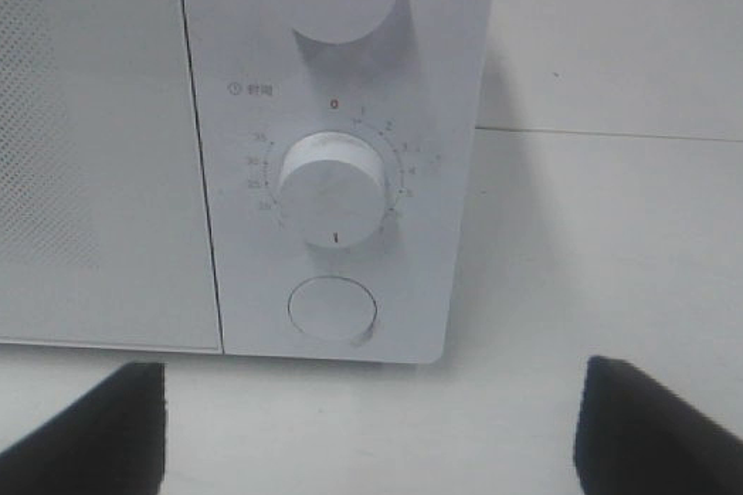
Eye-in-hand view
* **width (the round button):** 1.4 inches.
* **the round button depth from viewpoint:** 11.0 inches.
